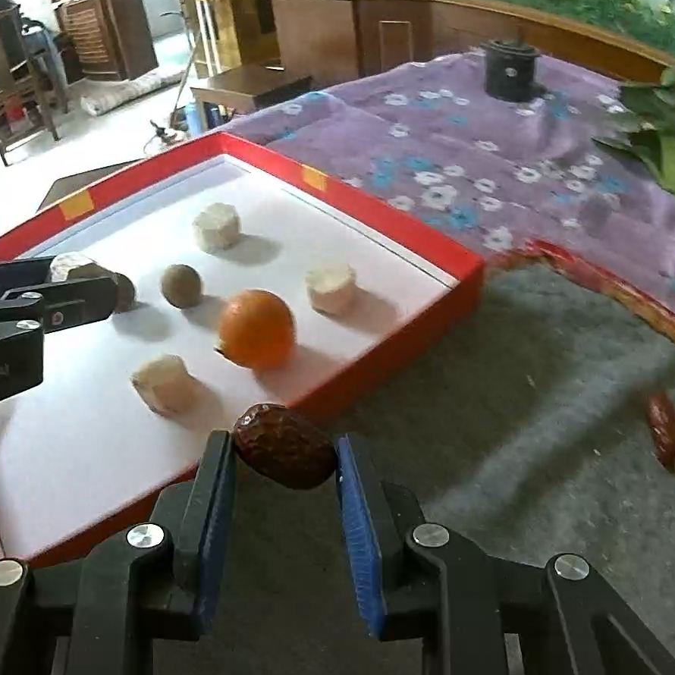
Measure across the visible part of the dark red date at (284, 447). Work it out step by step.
Physical size ≈ 1.9 cm
Edge pixels: (269, 478), (301, 414)
Apparent size = √((301 - 269)² + (478 - 414)²) = 72 px
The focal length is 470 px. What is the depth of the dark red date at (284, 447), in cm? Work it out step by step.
Distance = focal length · physical size / apparent size = 470 · 1.9 / 72 = 12.4 cm
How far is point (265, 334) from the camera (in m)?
0.20
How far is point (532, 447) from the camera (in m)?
0.17
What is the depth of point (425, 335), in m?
0.21
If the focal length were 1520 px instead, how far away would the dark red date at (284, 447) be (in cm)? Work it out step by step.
Distance = focal length · physical size / apparent size = 1520 · 1.9 / 72 = 40.1 cm
